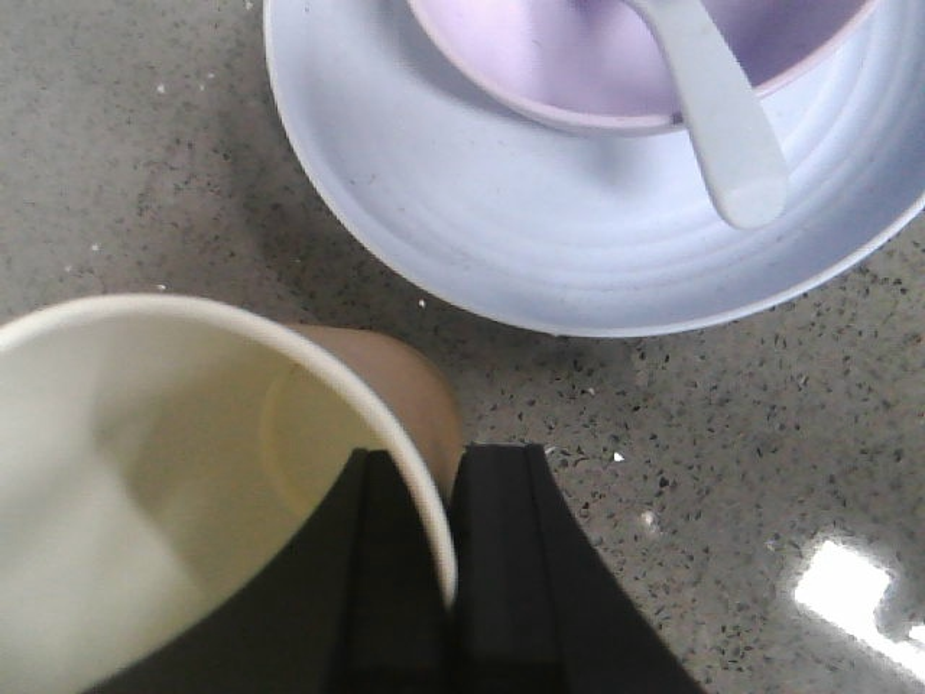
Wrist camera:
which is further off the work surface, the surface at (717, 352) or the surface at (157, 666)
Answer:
the surface at (157, 666)
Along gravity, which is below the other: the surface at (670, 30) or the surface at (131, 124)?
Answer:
the surface at (131, 124)
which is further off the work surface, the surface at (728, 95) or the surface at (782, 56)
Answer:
the surface at (728, 95)
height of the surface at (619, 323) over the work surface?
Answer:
2.7 cm
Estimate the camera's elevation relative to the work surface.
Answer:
24.6 cm
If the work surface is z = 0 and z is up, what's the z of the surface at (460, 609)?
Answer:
16.6 cm
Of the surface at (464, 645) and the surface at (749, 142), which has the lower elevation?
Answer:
the surface at (749, 142)
